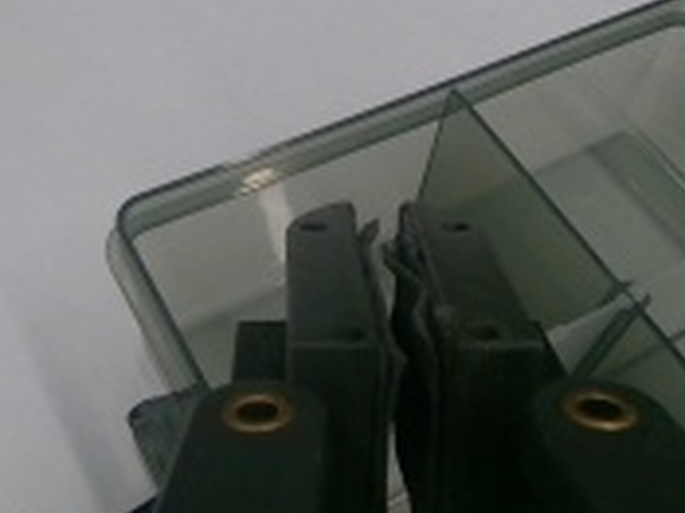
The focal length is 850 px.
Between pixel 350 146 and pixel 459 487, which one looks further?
pixel 350 146

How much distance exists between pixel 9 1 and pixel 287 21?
0.233 feet

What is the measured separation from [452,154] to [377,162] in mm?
14

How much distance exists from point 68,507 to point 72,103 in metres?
0.094

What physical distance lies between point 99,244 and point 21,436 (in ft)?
0.139

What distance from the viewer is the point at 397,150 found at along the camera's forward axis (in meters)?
0.156

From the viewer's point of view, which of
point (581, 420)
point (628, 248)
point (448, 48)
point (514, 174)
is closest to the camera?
point (581, 420)

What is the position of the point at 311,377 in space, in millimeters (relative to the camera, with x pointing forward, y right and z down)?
(78, -3, 11)

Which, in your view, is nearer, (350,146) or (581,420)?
(581,420)

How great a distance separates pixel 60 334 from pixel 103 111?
5.8 cm

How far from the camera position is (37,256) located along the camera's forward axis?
0.564 feet

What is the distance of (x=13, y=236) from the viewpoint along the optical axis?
17.4 cm

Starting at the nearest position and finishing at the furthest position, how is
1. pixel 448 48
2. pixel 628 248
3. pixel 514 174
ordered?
pixel 514 174
pixel 628 248
pixel 448 48

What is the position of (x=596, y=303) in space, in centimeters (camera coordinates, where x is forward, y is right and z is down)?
(13.4, 3.9, 0.7)

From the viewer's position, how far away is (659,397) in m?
0.132

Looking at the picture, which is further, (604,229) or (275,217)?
(604,229)

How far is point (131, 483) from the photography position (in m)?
0.150

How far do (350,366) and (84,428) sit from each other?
0.302 ft

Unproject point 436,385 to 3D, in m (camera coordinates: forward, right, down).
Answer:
(0.080, 0.009, 0.012)

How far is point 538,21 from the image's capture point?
227 millimetres

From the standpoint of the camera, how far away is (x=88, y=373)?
0.160 metres

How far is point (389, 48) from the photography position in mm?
216

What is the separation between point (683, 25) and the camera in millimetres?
176
